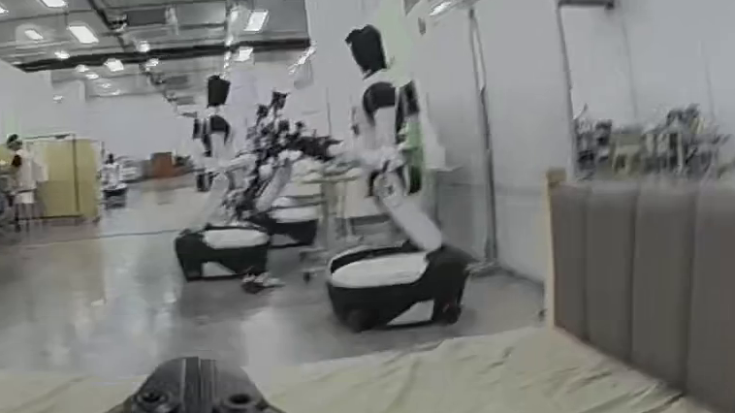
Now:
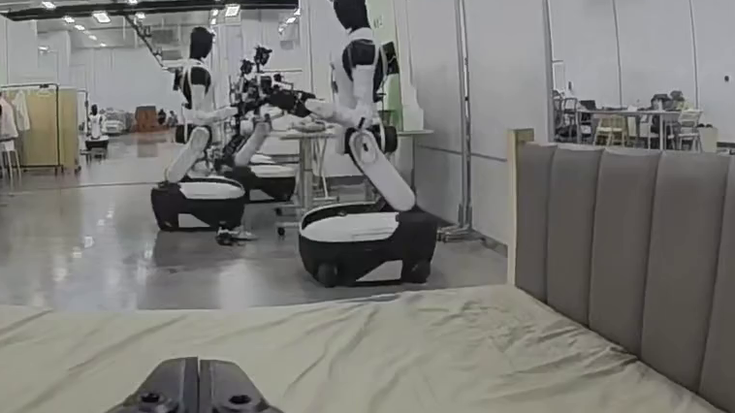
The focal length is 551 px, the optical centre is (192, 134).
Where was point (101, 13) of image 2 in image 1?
[114, 61]
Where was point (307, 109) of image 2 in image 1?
[330, 154]
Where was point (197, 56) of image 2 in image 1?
[214, 104]
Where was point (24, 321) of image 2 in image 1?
[60, 388]
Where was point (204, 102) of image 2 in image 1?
[223, 150]
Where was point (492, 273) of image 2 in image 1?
[525, 310]
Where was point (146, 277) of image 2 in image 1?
[170, 327]
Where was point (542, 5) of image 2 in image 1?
[558, 34]
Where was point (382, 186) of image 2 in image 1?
[408, 227]
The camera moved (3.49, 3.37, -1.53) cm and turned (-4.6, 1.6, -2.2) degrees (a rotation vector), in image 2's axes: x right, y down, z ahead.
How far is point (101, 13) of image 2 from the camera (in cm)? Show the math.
Same point in image 1: (114, 61)
Lens distortion: small
Without the rotation = (114, 61) rotated by (4.6, -1.6, 2.2) degrees = (101, 12)
Disparity in y = 12 - 13 = -1 px, too small to triangulate
Estimated depth ≈ 824.0 cm
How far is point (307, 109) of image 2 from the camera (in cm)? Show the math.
Same point in image 1: (330, 154)
Lens distortion: small
Without the rotation = (330, 154) rotated by (4.6, -1.6, 2.2) degrees = (314, 115)
Disparity in x = 314 - 307 = 7 px, too small to triangulate
Estimated depth ≈ 265.1 cm
